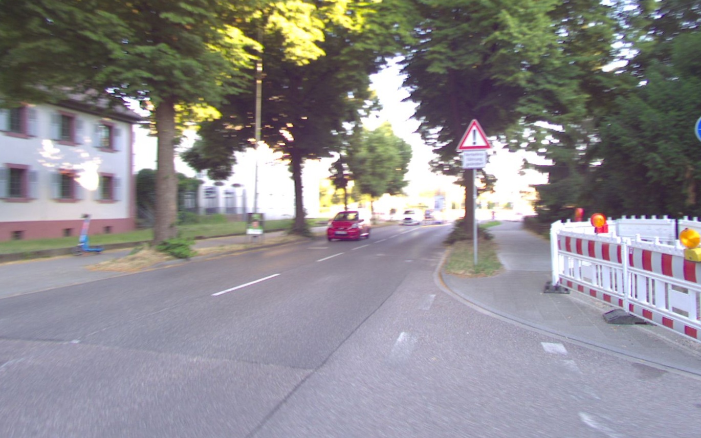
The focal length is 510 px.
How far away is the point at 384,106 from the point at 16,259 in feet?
82.9

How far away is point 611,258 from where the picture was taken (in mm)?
7190

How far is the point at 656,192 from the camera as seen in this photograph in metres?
13.4

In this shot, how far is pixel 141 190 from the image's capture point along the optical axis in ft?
111

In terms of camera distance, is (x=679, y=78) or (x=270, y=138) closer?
(x=679, y=78)

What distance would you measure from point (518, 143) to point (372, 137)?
16471mm

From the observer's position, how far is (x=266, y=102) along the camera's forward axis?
23614 millimetres

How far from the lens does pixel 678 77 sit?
46.9ft

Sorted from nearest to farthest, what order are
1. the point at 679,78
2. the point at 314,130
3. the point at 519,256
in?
the point at 679,78
the point at 519,256
the point at 314,130

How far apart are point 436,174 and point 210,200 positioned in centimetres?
2535

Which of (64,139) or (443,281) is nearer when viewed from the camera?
(443,281)

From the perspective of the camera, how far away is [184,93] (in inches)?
552

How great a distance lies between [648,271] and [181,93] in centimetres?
1197

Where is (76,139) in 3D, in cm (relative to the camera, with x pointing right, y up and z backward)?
(-1494, 419, -2779)

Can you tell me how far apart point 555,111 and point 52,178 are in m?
24.1

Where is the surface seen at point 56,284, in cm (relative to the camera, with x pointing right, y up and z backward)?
(-596, -129, -1039)

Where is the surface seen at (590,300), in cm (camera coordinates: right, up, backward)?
(368, -120, -786)

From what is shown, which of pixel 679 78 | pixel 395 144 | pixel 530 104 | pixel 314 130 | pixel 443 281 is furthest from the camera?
pixel 395 144

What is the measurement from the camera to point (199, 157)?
26739 millimetres

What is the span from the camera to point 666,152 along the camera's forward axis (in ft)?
38.3

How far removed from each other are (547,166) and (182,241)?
35.1 meters

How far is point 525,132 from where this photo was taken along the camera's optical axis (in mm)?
33468

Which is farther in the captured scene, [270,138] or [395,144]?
[395,144]
